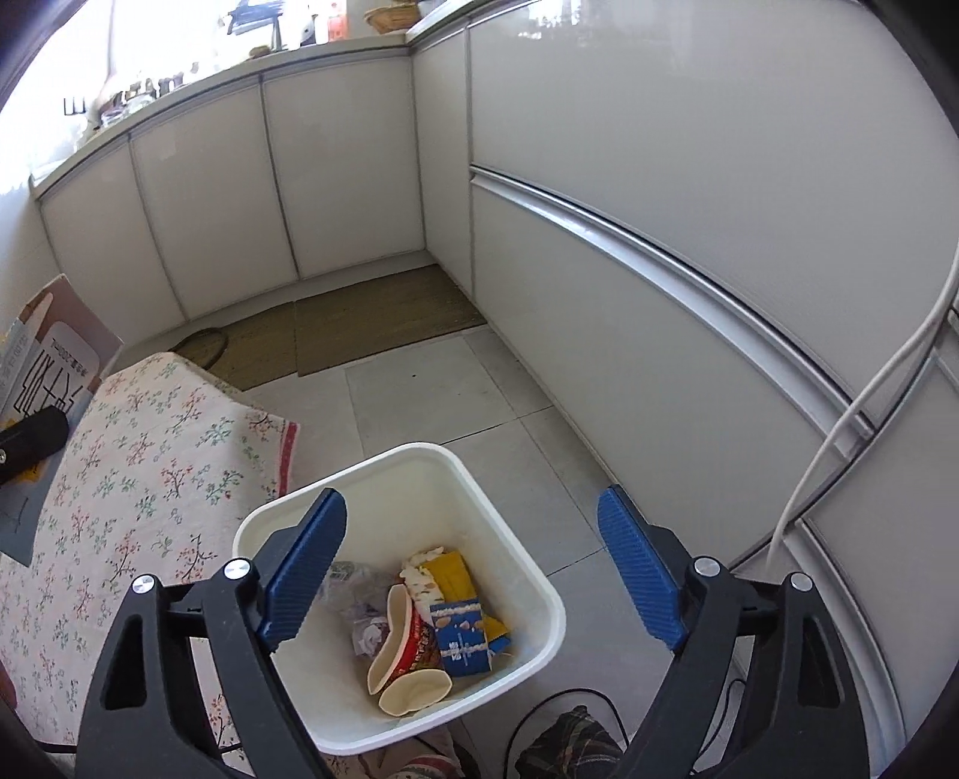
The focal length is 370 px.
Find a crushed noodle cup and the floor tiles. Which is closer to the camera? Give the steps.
Crushed noodle cup: pixel (398, 642), depth ≈ 34.0 cm
Floor tiles: pixel (419, 395), depth ≈ 75.2 cm
Compare the depths: 34.0 < 75.2
Closer: crushed noodle cup
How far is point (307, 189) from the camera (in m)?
0.820
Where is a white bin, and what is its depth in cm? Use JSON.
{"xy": [537, 579], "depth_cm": 23.9}
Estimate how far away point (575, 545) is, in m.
0.514
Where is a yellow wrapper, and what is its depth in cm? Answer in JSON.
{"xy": [455, 578], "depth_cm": 39.7}
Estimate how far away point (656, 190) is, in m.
0.272
